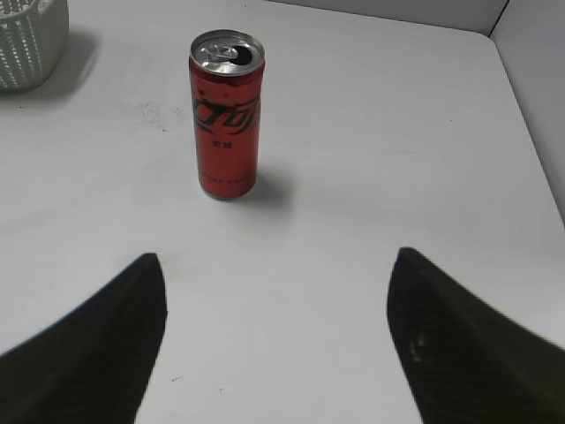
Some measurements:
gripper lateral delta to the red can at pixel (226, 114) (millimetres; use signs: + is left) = +35
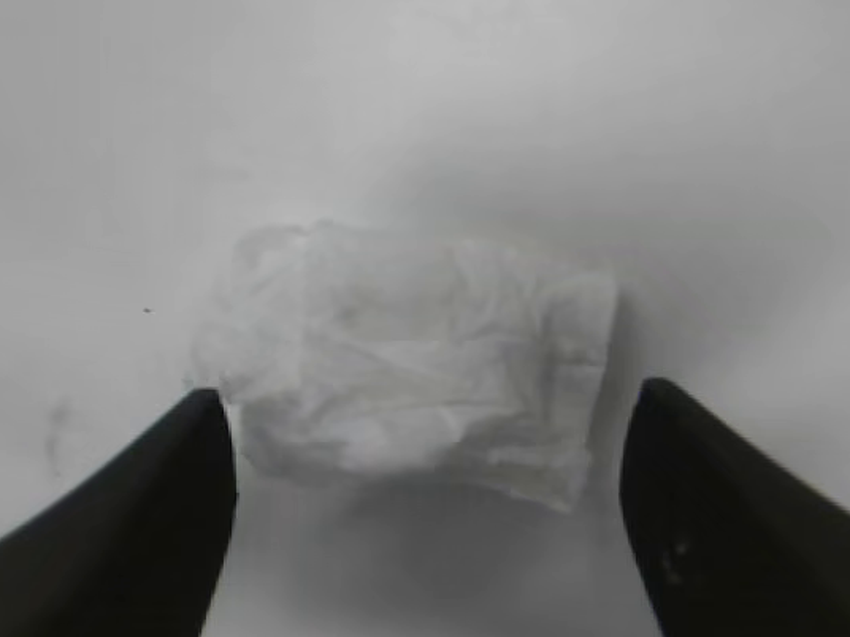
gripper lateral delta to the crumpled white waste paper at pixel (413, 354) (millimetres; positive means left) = +3
